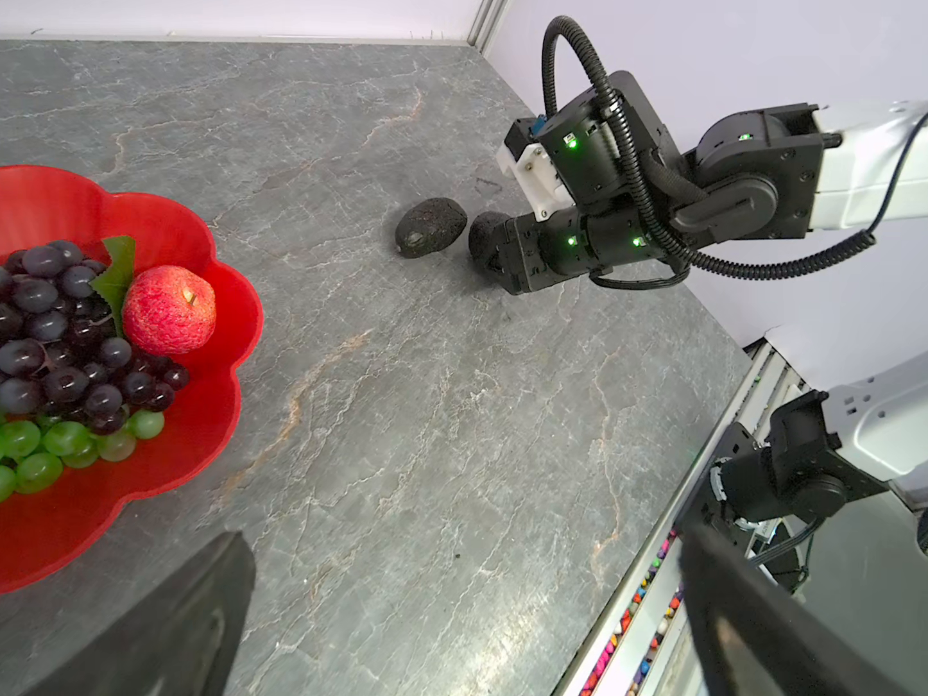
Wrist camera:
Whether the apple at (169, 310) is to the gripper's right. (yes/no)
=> no
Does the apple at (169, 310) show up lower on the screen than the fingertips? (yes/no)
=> no
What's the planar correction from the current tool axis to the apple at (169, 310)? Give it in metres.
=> left 0.184 m; down 0.039 m
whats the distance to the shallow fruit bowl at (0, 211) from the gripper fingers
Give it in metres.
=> around 0.390 m
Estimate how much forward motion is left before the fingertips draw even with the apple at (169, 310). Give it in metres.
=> around 0.194 m
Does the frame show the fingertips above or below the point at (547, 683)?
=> above
